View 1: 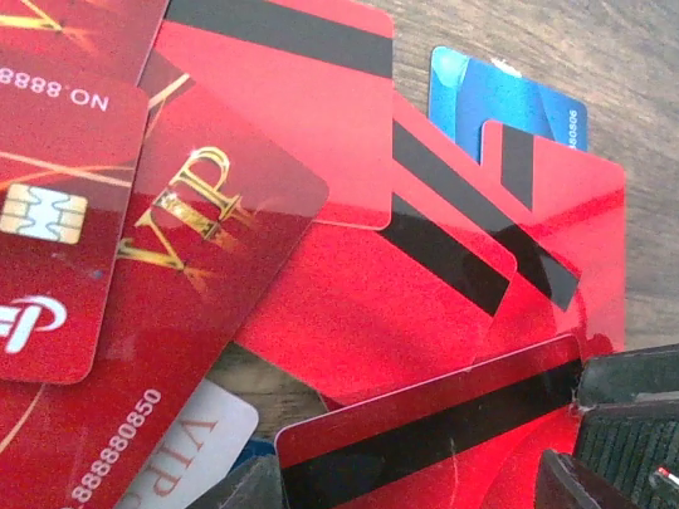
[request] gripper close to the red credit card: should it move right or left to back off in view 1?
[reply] right
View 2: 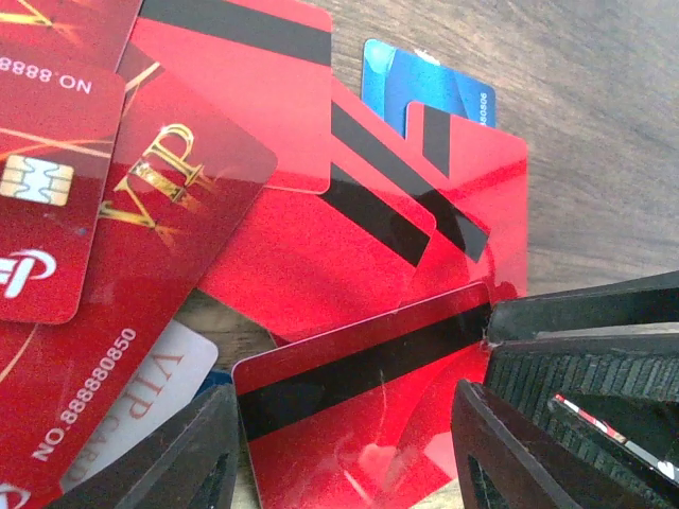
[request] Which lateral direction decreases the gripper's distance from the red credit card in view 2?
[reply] left
